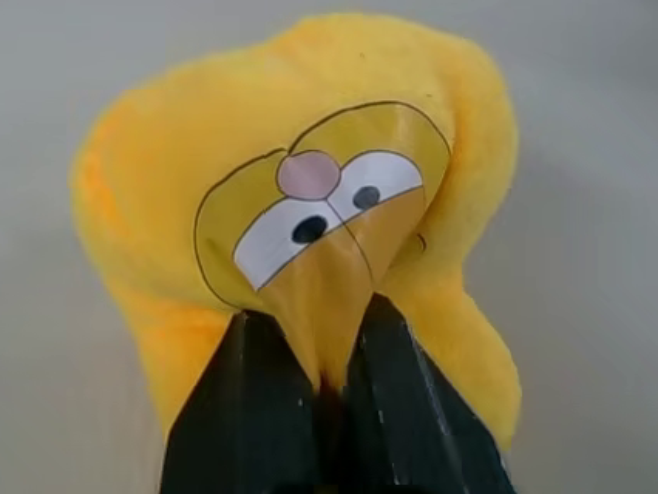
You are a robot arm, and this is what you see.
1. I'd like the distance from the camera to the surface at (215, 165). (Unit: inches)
Depth: 3.2 in.
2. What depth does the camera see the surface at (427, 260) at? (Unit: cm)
I'd estimate 9.9 cm.
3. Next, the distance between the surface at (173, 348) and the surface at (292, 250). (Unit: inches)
approx 1.1 in
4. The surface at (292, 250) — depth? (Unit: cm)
I'd estimate 7.8 cm.
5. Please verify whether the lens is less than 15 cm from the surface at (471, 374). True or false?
True.
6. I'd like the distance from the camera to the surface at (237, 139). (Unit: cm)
Roughly 8.2 cm.
